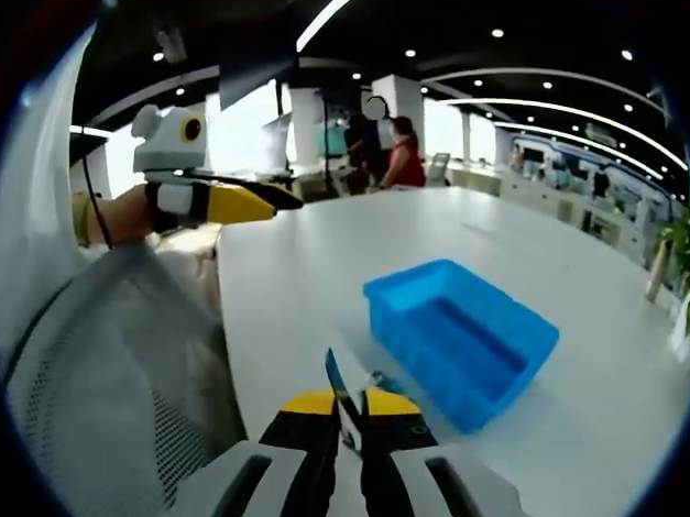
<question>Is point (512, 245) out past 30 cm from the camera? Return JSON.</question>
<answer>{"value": true}</answer>
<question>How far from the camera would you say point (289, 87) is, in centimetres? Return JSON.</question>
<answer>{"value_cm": 334.6}</answer>
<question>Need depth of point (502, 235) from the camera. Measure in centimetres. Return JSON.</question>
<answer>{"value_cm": 48.7}</answer>
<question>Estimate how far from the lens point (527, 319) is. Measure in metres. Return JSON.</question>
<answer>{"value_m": 0.175}</answer>
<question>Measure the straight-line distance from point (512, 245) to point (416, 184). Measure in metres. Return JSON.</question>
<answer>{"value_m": 1.461}</answer>
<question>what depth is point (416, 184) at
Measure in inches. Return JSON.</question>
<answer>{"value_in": 69.5}</answer>
